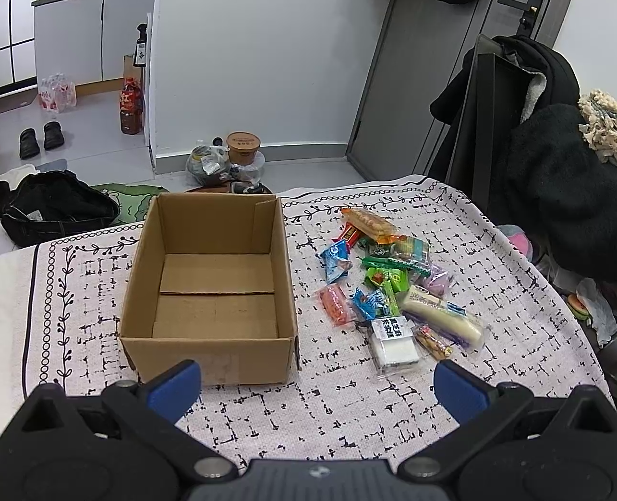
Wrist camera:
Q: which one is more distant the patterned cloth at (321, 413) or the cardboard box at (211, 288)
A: the cardboard box
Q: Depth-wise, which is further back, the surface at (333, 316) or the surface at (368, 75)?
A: the surface at (368, 75)
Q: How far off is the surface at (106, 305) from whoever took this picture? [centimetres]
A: 38.2 centimetres
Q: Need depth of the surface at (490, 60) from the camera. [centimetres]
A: 49.3 centimetres
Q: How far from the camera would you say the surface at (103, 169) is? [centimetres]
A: 136.0 centimetres
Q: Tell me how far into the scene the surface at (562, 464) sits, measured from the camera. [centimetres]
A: 4.6 centimetres
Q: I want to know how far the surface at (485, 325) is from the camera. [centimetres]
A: 44.1 centimetres
